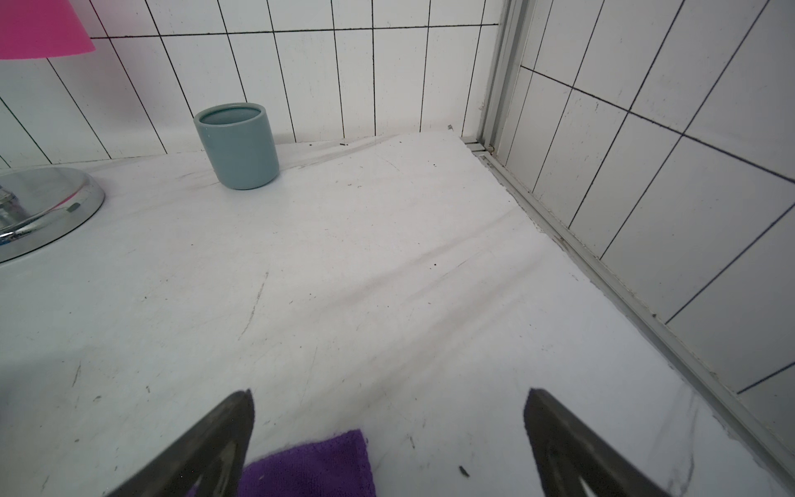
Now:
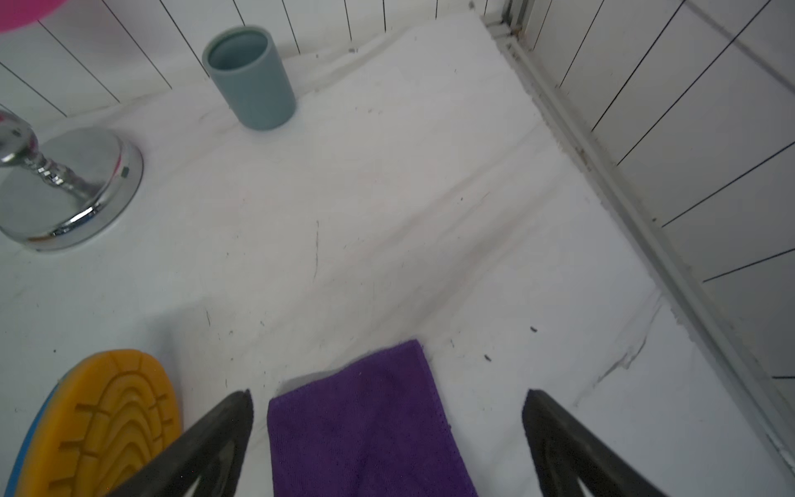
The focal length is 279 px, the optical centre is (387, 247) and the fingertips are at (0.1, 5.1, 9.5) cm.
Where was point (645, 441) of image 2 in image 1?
out of view
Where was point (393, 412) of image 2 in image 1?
out of view
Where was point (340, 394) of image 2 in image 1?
out of view
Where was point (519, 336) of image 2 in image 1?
[510, 439]
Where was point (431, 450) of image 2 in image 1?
out of view
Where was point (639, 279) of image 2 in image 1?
[659, 370]
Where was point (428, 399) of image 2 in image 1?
out of view
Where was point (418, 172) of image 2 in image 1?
[390, 236]
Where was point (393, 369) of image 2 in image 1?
[315, 475]
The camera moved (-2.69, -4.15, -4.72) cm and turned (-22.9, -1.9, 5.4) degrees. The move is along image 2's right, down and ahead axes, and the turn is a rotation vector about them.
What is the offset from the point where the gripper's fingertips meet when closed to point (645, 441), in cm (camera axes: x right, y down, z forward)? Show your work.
Match in image 1: out of view, so can't triangulate
Estimated depth ~ 18.9 cm
Right of the camera ~ 17.6 cm
Down from the camera ~ 12.3 cm
Offset = (right, down, depth) - fingertips = (17.6, 12.3, 18.9) - (0.1, 5.1, 9.5) = (17.5, 7.2, 9.4) cm
Between the fingers? no
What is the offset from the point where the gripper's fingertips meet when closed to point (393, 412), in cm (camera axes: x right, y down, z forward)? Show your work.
Match in image 1: out of view, so can't triangulate
Estimated depth ~ 19.7 cm
Right of the camera ~ 0.5 cm
Down from the camera ~ 10.9 cm
Offset = (right, down, depth) - fingertips = (0.5, 10.9, 19.7) - (0.1, 5.1, 9.5) = (0.4, 5.8, 10.2) cm
Between the fingers? no
